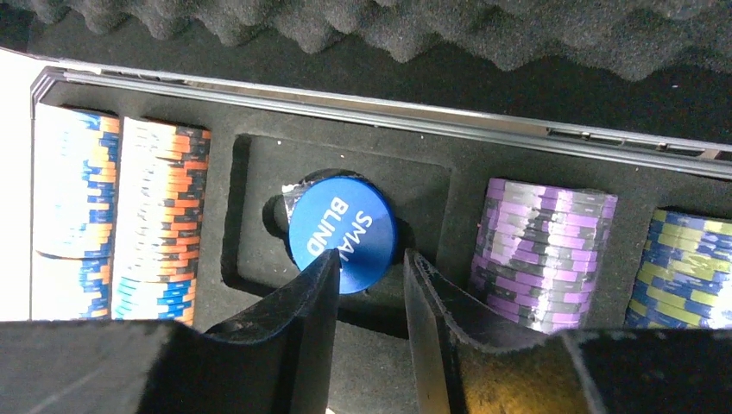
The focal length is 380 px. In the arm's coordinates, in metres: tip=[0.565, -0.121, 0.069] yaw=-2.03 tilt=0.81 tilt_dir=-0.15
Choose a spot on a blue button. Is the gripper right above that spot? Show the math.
Blue button: pixel (342, 220)
Where the gripper would land: (369, 277)
Gap right in the image ≈ -0.011 m
Gap up in the image ≈ 0.022 m
Image right, in the arm's axes = (cos(yaw), sin(yaw)) = (cos(-2.03), sin(-2.03)) = (-0.443, -0.896)
Image up, in the arm's axes = (-sin(yaw), cos(yaw)) = (0.896, -0.443)
Move = gap right × image right + gap up × image up = -0.011 × (-0.443, -0.896) + 0.022 × (0.896, -0.443) = (0.025, 0.000) m
New position = tip + move = (0.565, -0.121) + (0.025, 0.000) = (0.590, -0.121) m
Length of the move = √(0.025² + 0.000²) = 0.025 m
Lined up (within 0.02 m)? 0.025 ≥ 0.02, so no
